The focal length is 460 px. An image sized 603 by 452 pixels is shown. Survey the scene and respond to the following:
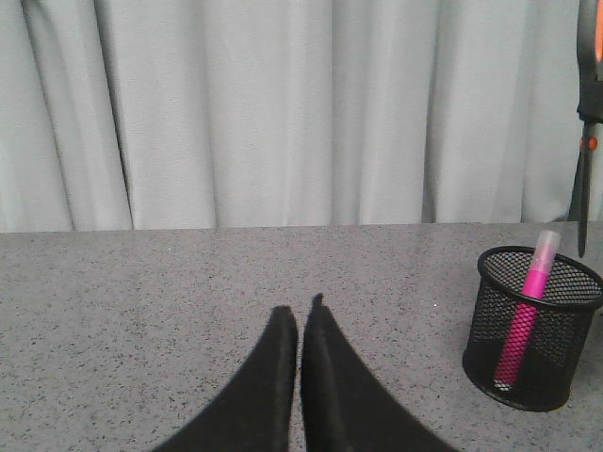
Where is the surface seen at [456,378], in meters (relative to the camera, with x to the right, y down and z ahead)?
(0.126, 0.139, 0.382)

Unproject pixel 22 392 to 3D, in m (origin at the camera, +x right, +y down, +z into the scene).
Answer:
(-0.210, 0.139, 0.352)

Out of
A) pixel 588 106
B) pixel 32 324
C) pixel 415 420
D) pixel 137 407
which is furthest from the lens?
pixel 32 324

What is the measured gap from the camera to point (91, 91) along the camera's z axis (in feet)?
1.725

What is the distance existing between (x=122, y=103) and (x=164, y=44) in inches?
3.23

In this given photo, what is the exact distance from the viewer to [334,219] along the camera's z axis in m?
0.665

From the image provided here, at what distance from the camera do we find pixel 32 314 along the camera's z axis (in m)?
0.438

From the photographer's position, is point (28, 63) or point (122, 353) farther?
point (28, 63)

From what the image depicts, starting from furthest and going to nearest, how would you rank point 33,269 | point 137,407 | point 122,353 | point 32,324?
point 33,269 → point 32,324 → point 122,353 → point 137,407

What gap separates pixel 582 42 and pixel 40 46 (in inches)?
20.75

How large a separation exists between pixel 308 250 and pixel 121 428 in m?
0.304

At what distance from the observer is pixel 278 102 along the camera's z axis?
584 millimetres

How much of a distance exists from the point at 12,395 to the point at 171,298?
157mm

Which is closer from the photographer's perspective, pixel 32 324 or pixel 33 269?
pixel 32 324

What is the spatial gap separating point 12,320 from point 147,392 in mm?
169

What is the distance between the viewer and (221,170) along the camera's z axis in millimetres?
626

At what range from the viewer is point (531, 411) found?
0.352 metres

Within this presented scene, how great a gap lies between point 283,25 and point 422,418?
1.431 feet

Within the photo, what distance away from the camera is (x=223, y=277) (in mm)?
513

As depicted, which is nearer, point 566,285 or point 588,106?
point 588,106

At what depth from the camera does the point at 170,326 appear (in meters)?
0.430

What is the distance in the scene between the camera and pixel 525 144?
646mm

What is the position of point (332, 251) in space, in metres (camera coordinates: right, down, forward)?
(0.037, 0.056, 0.576)
